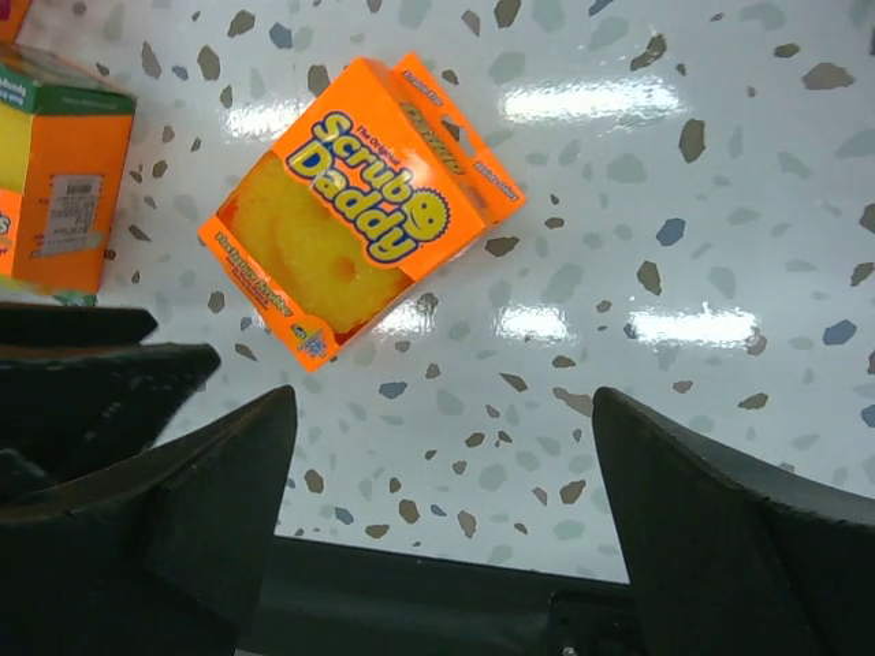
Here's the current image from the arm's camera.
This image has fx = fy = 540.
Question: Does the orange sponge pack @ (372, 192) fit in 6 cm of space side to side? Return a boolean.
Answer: false

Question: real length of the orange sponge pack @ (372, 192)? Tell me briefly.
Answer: 15.3 cm end to end.

